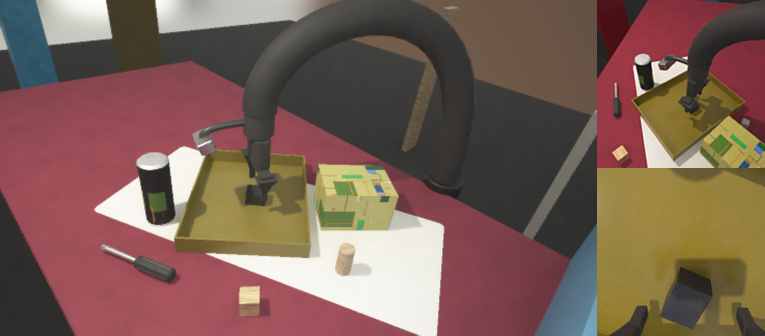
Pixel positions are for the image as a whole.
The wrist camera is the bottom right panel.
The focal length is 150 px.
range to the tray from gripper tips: 6.8 centimetres
